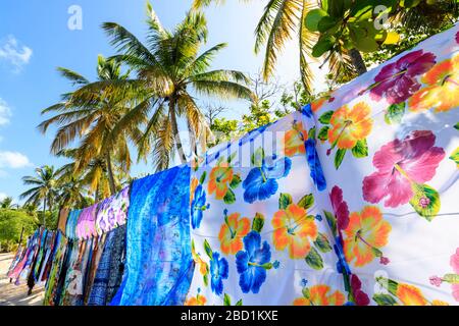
Which is the closer of the two, the purple patterned cloth at (112, 212) or the blue tie-dye fabric at (158, 241)? -> the blue tie-dye fabric
Length of the straight line joining the blue tie-dye fabric at (158, 241) and the purple patterned cloth at (112, 212)? -> 1.30 m
